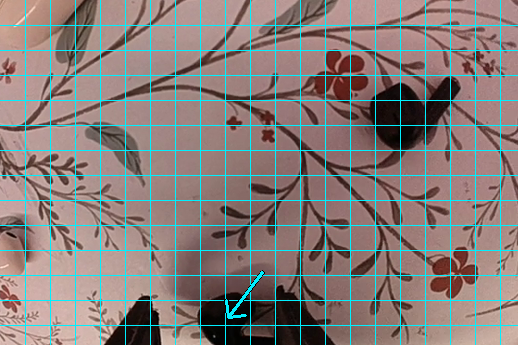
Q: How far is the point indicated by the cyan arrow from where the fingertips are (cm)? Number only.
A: 0.7
